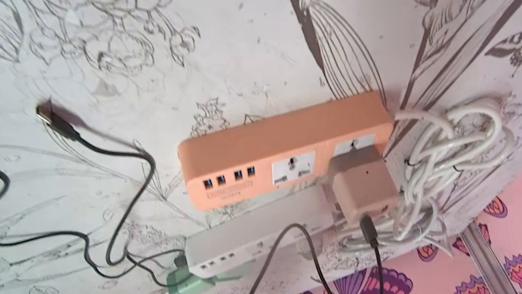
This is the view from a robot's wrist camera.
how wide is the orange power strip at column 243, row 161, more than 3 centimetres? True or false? True
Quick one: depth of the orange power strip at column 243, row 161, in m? 0.253
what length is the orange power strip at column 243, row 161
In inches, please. 6.1
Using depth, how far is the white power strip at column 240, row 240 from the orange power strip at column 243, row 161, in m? 0.144
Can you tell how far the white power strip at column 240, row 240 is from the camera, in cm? 37.4
